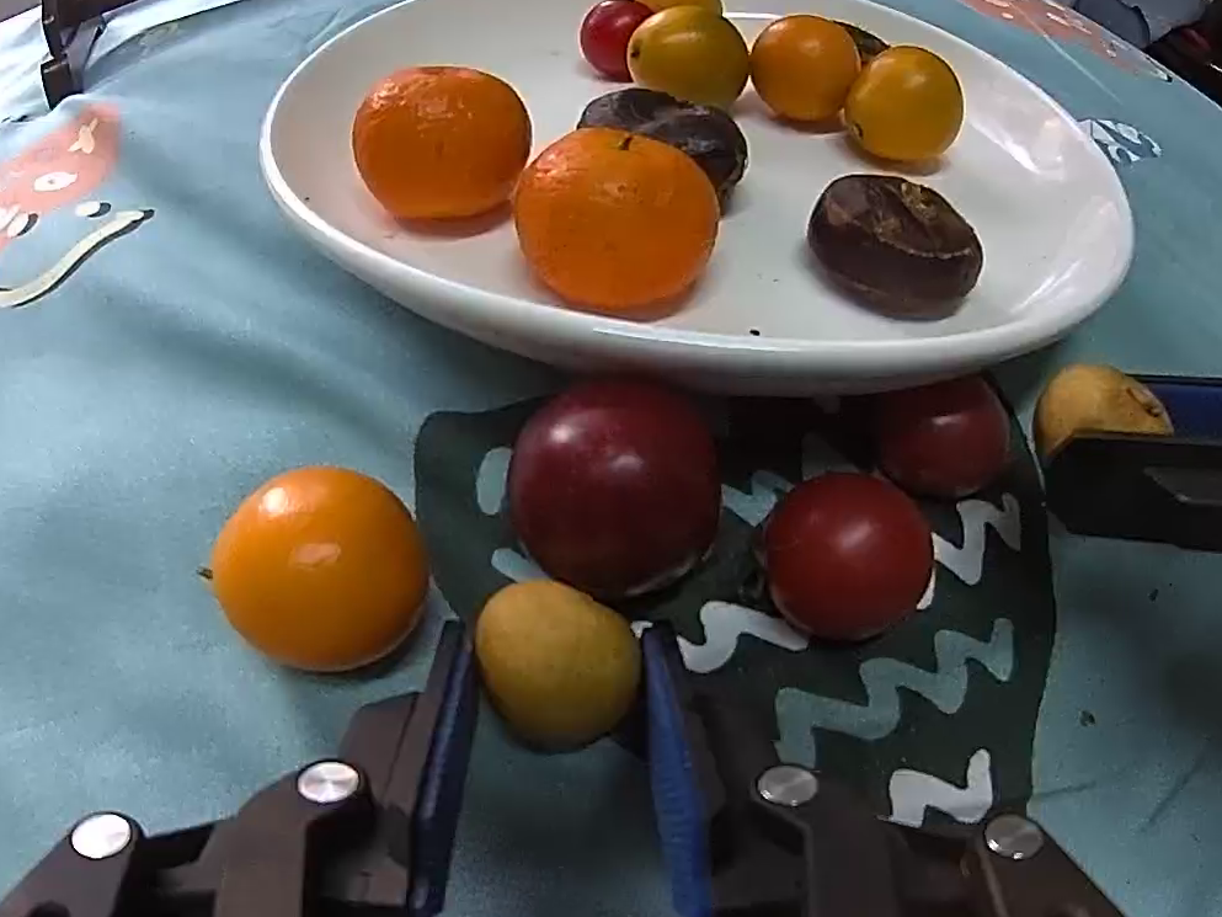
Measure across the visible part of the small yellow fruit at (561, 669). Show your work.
True size ~ 2.9 cm
Opposite edges: (539, 577), (581, 748)
Apparent size = sqrt((581 - 539)**2 + (748 - 577)**2) = 176 px
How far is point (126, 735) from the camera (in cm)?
11.9
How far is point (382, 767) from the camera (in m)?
0.09
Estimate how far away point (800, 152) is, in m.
0.22
